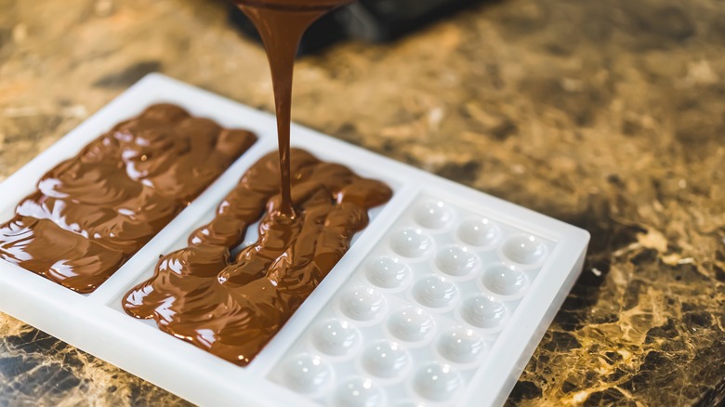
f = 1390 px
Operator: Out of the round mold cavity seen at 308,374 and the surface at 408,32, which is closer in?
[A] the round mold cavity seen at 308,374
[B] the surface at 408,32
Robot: [A]
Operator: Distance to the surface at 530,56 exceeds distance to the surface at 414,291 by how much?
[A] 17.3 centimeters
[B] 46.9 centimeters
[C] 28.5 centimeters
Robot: [A]
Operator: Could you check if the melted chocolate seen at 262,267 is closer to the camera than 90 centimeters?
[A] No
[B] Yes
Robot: [B]
